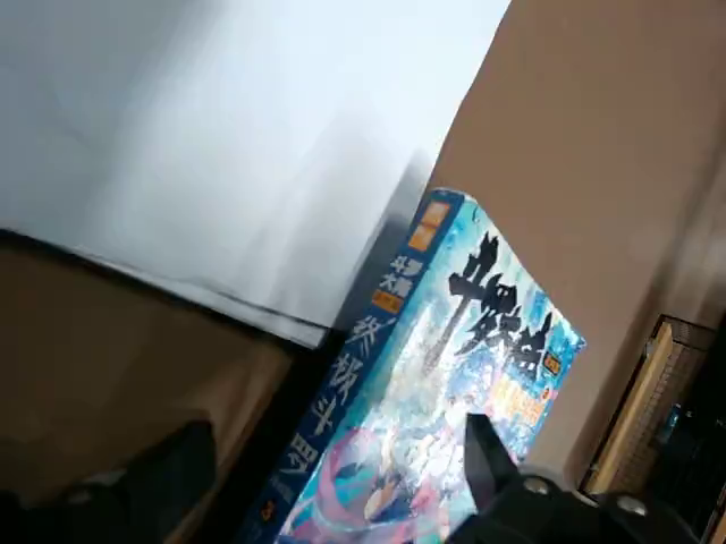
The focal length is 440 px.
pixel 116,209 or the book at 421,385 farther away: book at 421,385
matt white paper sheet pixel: 228,135
